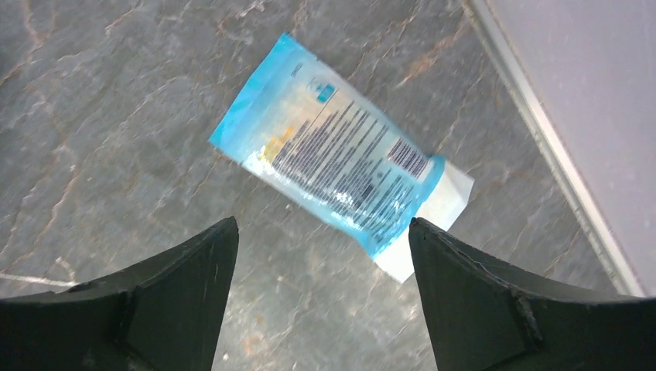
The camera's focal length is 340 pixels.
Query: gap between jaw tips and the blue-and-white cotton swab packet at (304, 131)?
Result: ~0.103 m
